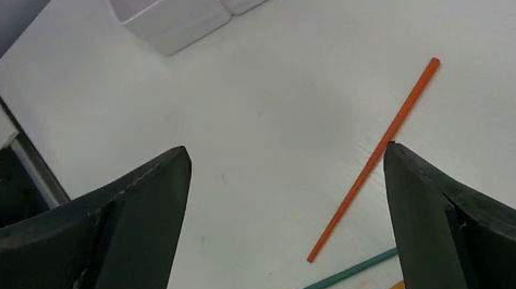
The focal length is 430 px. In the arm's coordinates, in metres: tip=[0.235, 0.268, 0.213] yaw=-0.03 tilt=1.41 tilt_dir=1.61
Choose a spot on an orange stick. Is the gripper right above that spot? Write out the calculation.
Orange stick: pixel (426, 77)
Where the gripper would land: (399, 251)
Error right in the image ≈ 0.038 m
Error up in the image ≈ 0.128 m
Image right, in the arm's axes = (cos(yaw), sin(yaw)) = (cos(-0.03), sin(-0.03)) = (1.000, -0.030)
Image up, in the arm's axes = (-sin(yaw), cos(yaw)) = (0.030, 1.000)
Move = error right × image right + error up × image up = 0.038 × (1.000, -0.030) + 0.128 × (0.030, 1.000) = (0.042, 0.127) m
New position = tip + move = (0.235, 0.268) + (0.042, 0.127) = (0.277, 0.395) m
Distance to move = √(0.042² + 0.127²) = 0.134 m
Lined up (within 0.02 m)? 0.134 ≥ 0.02, so no
